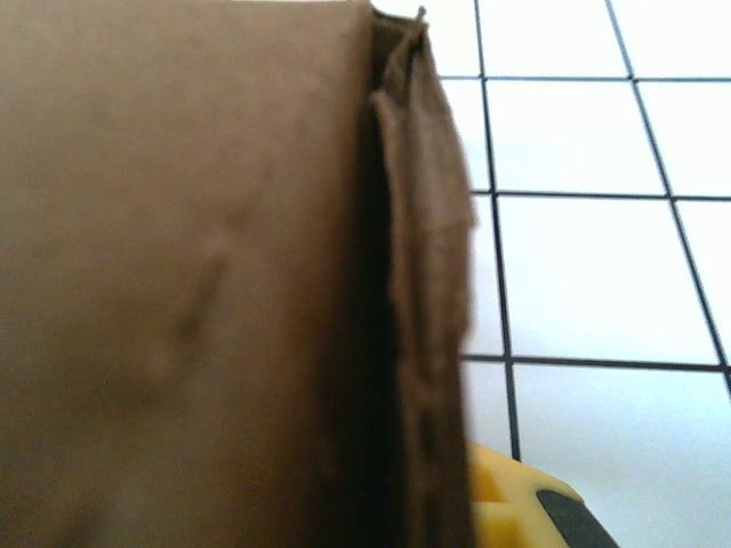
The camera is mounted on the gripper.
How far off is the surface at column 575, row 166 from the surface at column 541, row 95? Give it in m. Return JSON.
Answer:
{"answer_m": 0.063}
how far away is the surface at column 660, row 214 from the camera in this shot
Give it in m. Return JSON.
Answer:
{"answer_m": 0.250}
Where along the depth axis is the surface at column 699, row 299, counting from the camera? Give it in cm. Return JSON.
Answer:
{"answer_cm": 22.4}
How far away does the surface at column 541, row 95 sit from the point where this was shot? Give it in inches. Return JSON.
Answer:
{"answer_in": 11.7}
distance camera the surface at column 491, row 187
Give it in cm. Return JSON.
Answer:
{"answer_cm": 26.4}
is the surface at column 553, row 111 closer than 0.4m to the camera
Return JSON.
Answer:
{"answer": true}
